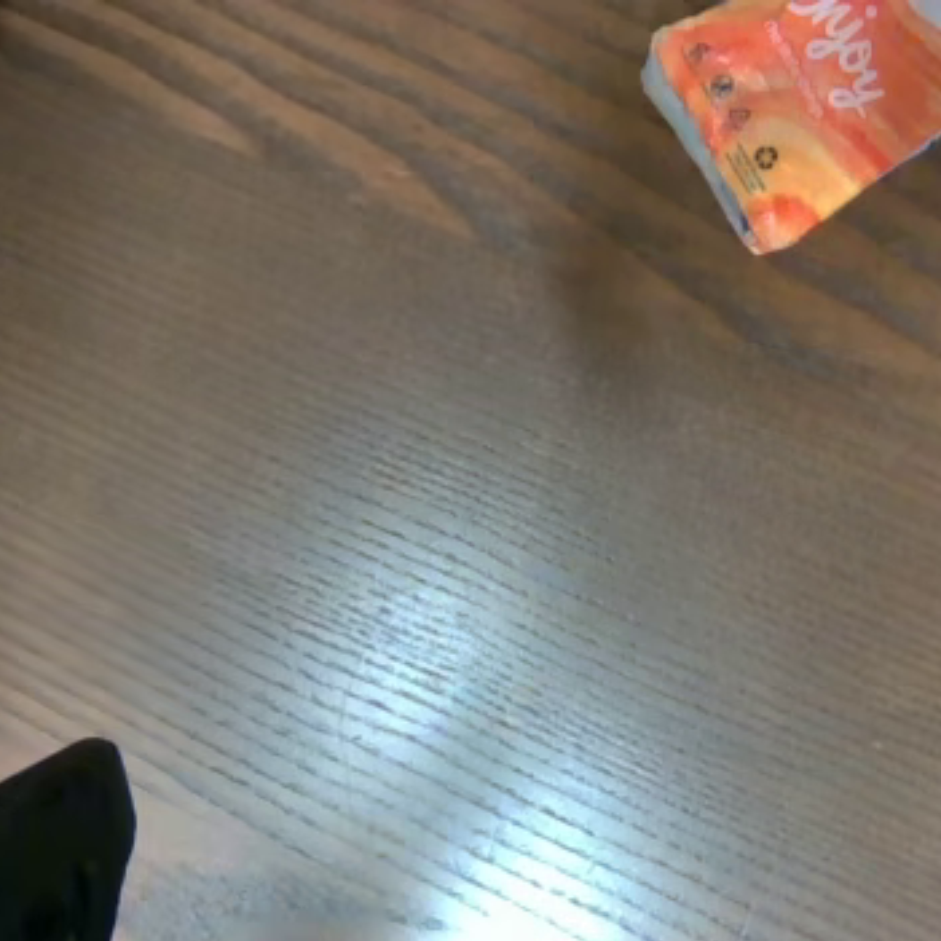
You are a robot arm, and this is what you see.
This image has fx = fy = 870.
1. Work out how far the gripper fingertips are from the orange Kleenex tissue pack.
6.0 in
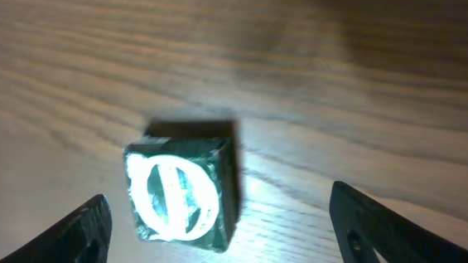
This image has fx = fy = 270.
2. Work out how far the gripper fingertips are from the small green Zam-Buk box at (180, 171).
2.3 in
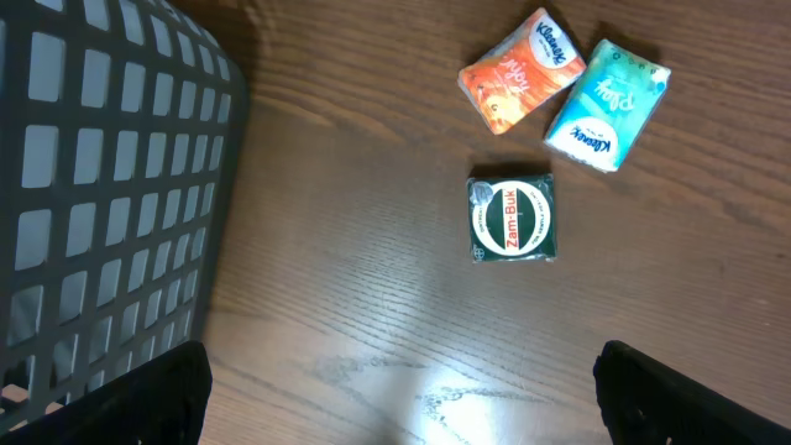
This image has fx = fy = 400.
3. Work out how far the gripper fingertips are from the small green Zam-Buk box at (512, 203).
8.6 in
